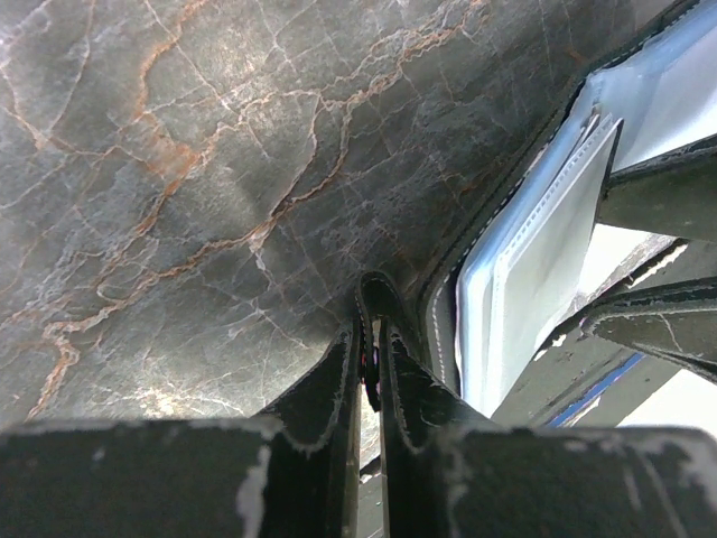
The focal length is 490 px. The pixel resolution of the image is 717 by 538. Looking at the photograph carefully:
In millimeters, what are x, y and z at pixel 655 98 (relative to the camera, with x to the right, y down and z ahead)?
(77, -44, 122)

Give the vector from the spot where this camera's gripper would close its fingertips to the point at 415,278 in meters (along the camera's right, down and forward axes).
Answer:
(0.015, -0.016, 0.007)

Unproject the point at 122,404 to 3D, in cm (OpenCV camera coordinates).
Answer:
(-6.0, 3.4, 12.4)

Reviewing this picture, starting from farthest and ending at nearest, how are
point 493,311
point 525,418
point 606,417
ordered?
point 606,417 → point 525,418 → point 493,311

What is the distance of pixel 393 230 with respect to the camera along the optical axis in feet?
0.469

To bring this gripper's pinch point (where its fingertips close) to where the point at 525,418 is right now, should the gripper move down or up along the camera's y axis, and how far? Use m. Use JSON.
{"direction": "down", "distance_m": 0.055}

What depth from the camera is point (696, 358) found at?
0.117 metres

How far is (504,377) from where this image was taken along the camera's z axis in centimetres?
12.9

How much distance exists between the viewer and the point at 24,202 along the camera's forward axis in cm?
9.5

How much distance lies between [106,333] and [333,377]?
0.184 feet

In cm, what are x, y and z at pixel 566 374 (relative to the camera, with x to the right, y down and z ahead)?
(10.5, 5.3, 23.9)

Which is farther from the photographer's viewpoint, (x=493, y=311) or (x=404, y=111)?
(x=404, y=111)

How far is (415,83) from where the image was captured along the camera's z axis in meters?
0.126

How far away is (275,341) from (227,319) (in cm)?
1.7

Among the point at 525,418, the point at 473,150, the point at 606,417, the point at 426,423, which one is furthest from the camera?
the point at 606,417

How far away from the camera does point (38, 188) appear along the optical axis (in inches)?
3.74

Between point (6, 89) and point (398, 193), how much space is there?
90 mm

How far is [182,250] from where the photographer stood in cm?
11.4

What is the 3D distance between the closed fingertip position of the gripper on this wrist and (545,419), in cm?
14.9

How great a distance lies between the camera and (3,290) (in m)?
0.100

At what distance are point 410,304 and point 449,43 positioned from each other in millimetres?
75

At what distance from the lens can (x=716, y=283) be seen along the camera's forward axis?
0.103 metres

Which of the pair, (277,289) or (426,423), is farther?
(277,289)

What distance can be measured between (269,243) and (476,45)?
77 millimetres

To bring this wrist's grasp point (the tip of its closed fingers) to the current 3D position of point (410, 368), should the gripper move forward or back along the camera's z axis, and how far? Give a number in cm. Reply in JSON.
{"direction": "back", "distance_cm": 4.7}

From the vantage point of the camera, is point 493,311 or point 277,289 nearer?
point 493,311

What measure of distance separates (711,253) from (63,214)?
31.0 centimetres
